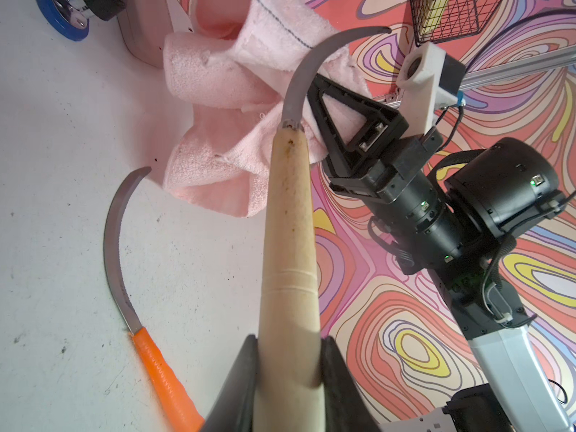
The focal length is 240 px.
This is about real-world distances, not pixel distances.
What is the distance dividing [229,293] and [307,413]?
1.273 ft

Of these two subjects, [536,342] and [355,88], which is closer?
[355,88]

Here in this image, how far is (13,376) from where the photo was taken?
0.15 metres

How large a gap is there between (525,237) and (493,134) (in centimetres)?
28.4

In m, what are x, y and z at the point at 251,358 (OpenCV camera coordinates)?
(-0.011, 0.039, 0.071)

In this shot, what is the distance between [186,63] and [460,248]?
0.29 metres

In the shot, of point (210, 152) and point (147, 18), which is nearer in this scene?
point (210, 152)

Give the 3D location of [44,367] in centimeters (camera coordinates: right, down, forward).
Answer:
(-17.0, 9.9, 16.7)

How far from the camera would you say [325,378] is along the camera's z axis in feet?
0.21

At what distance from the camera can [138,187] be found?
0.27 m

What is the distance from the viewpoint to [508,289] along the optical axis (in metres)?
0.24

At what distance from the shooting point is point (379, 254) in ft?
2.42

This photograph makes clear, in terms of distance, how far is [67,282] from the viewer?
0.614 ft

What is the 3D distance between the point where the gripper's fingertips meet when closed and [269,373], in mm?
27

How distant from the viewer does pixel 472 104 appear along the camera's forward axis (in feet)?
2.41

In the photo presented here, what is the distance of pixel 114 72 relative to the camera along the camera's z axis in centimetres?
25.5

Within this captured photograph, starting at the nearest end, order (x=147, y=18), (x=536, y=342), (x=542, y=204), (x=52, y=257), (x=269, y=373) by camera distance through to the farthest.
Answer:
1. (x=269, y=373)
2. (x=52, y=257)
3. (x=542, y=204)
4. (x=147, y=18)
5. (x=536, y=342)

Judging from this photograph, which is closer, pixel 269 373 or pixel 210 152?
pixel 269 373

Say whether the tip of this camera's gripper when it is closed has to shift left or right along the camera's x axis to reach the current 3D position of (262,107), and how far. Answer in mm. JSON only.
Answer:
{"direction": "left", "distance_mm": 21}

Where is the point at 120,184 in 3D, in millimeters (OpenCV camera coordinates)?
(-172, -30, 244)

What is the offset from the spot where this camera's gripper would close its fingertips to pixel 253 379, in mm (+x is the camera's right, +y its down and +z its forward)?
(-8, -8, -31)

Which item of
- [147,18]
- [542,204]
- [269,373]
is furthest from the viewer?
[147,18]

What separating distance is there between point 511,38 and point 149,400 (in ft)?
3.33

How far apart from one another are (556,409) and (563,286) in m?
0.56

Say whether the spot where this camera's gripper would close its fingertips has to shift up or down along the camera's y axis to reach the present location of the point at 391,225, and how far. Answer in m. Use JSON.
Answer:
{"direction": "up", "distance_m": 0.040}

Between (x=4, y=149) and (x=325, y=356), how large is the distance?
0.778 ft

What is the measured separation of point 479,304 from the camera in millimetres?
229
